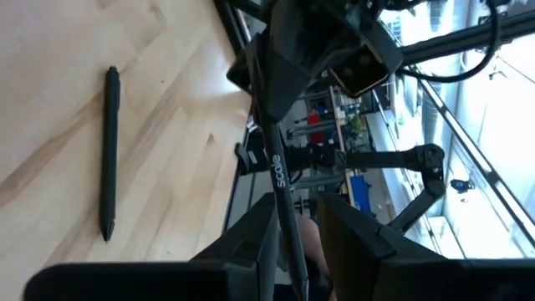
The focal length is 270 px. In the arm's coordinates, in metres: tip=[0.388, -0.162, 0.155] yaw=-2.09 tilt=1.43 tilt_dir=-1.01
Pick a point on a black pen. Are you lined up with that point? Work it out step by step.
Black pen: at (112, 86)
Where the gripper would land, going straight down: (15, 243)
Error right in the picture ≈ -0.008 m (as if seen from straight overhead; perspective puts the point's pixel right of the landing spot)
Error up in the picture ≈ 0.128 m
Picture right, in the arm's axes = (cos(yaw), sin(yaw)) = (cos(-2.09), sin(-2.09)) = (-0.496, -0.868)
Picture up, in the arm's axes = (-sin(yaw), cos(yaw)) = (0.868, -0.496)
Move = error right × picture right + error up × picture up = -0.008 × (-0.496, -0.868) + 0.128 × (0.868, -0.496) = (0.115, -0.057) m
New position = tip + move = (0.388, -0.162) + (0.115, -0.057) = (0.503, -0.219) m
Distance to move = √(0.115² + (-0.057)²) = 0.128 m
Lined up (within 0.02 m)? 0.128 ≥ 0.02, so no
